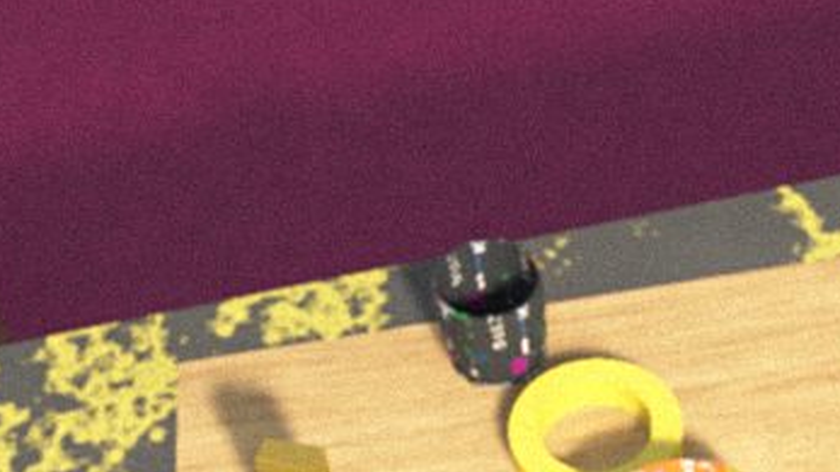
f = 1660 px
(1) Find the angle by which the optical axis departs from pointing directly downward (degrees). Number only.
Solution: 46
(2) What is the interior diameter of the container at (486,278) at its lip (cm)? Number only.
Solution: 7.2
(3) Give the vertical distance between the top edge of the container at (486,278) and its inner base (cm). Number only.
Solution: 7.1
